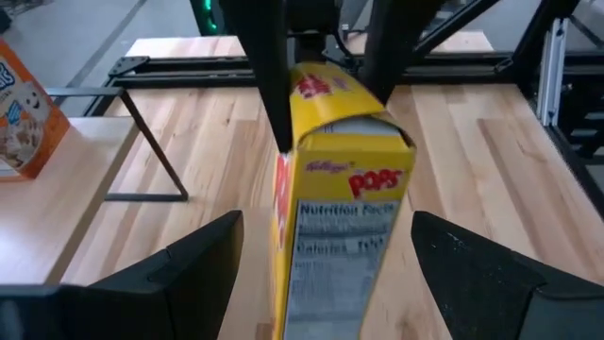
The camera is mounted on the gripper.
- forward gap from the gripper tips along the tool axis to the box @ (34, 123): 158 millimeters
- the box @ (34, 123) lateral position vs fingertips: Left by 239 millimeters
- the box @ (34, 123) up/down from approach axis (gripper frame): Up by 7 millimeters
